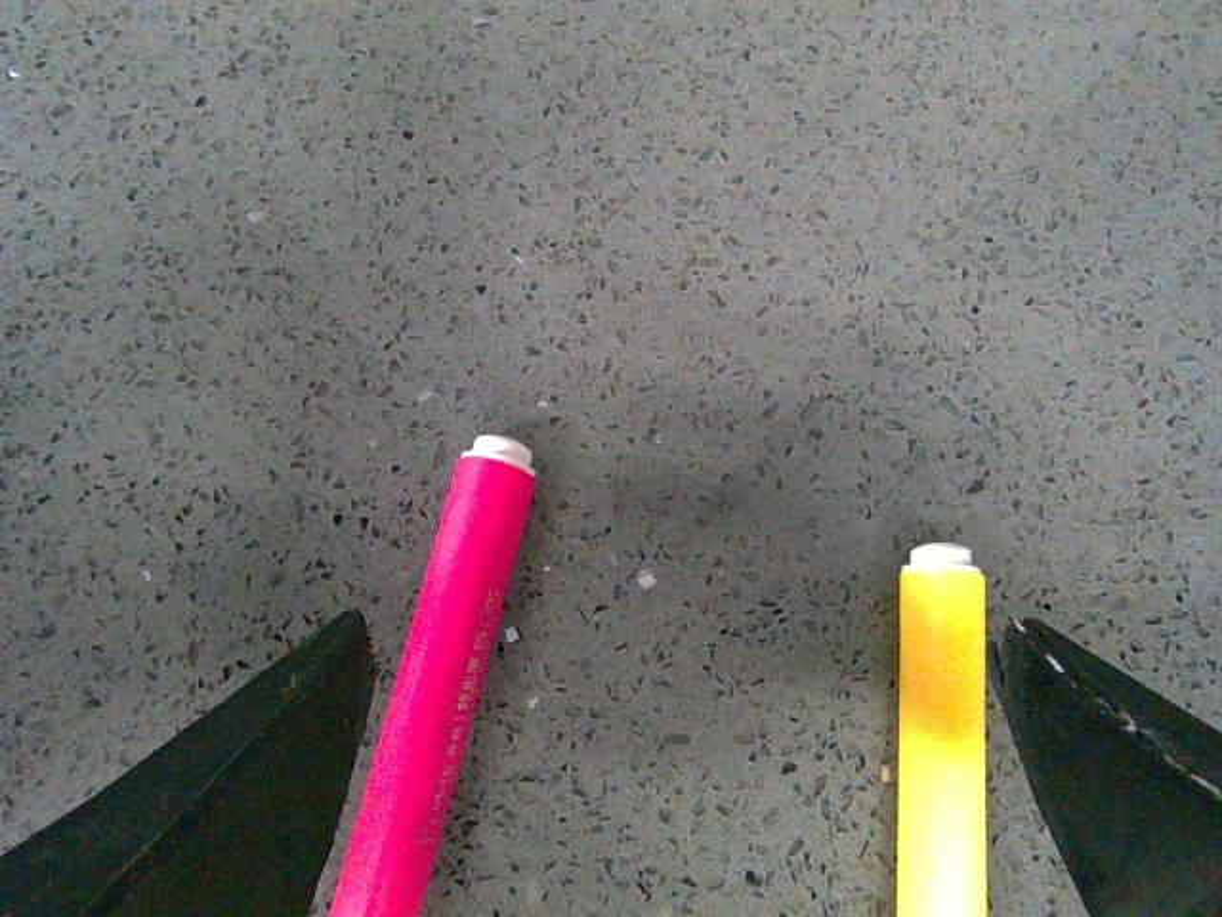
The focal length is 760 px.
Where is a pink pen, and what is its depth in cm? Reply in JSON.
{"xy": [417, 759], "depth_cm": 12.7}
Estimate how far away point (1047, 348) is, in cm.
16.2
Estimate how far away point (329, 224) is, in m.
0.166
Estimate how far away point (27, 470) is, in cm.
15.0
